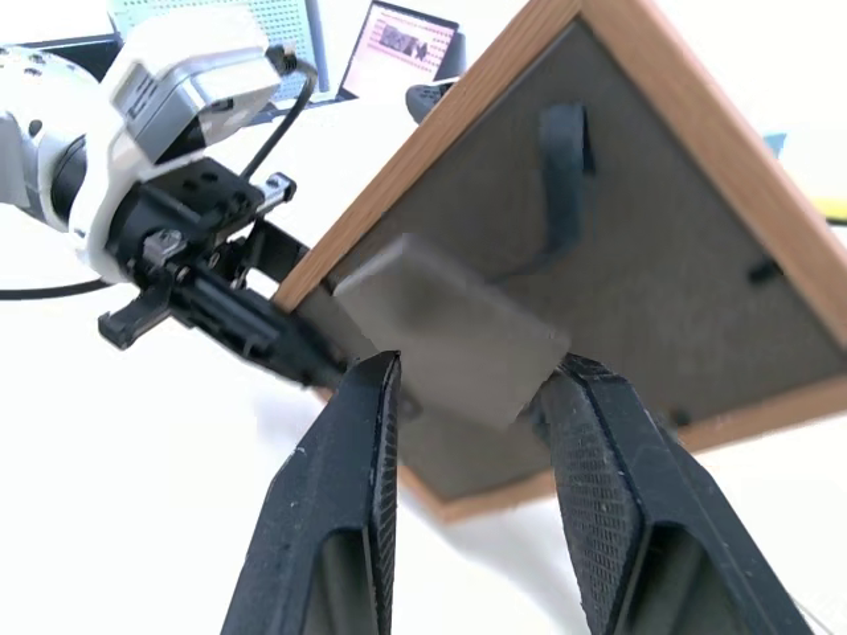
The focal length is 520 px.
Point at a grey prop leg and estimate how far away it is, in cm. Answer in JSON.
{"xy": [450, 323], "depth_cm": 10.5}
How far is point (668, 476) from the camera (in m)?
0.062
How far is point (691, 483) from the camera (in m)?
0.061
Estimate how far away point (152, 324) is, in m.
0.189
